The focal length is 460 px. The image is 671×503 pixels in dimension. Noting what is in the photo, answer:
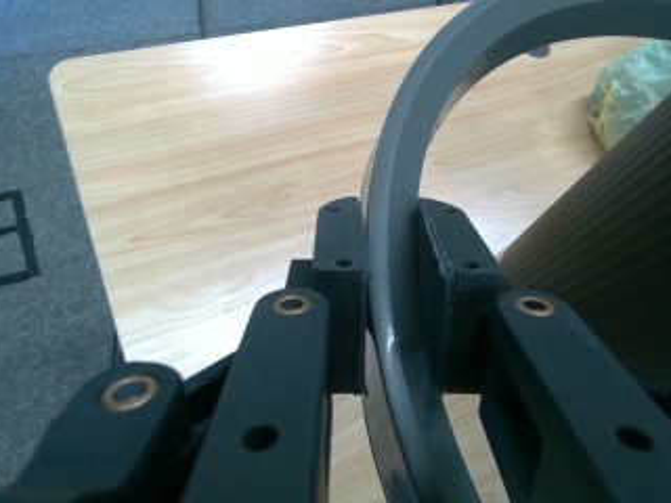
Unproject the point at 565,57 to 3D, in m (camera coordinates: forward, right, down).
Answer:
(0.573, 0.300, -0.253)

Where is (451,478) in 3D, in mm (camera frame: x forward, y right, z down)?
(80, 21, 41)

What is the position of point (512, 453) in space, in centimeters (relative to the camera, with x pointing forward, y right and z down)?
(7.1, 2.9, 3.2)

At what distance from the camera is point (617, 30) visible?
0.146m

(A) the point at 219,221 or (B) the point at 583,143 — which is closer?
(A) the point at 219,221

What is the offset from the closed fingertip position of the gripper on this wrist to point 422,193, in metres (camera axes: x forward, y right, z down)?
(0.343, 0.077, -0.053)

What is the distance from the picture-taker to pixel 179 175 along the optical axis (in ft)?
1.361

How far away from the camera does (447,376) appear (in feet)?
0.277

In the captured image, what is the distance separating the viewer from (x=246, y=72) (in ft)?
1.553

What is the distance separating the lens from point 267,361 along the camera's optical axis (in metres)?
0.064

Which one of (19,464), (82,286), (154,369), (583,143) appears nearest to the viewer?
(154,369)

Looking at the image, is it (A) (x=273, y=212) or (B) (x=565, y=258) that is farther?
(A) (x=273, y=212)

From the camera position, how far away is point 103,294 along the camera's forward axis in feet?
3.195

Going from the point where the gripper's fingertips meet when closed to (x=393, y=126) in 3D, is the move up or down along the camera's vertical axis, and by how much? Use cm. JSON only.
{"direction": "up", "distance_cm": 2.6}

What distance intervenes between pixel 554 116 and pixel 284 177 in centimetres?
33.7

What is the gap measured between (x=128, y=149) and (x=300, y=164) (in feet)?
0.504

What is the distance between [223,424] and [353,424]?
12.64 inches

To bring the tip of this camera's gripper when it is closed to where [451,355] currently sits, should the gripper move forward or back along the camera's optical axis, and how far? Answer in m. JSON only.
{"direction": "back", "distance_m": 0.024}

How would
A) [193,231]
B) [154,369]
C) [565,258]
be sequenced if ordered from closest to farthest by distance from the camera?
[154,369], [565,258], [193,231]

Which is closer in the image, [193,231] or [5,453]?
[193,231]

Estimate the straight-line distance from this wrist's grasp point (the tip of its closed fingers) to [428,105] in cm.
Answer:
3.6

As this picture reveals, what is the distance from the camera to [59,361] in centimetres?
91.0

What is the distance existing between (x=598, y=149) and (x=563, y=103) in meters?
0.072

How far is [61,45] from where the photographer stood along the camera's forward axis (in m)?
1.202

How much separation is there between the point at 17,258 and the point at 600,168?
1079 mm

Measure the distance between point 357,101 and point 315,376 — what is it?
1.504 ft

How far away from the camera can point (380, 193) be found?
102 mm
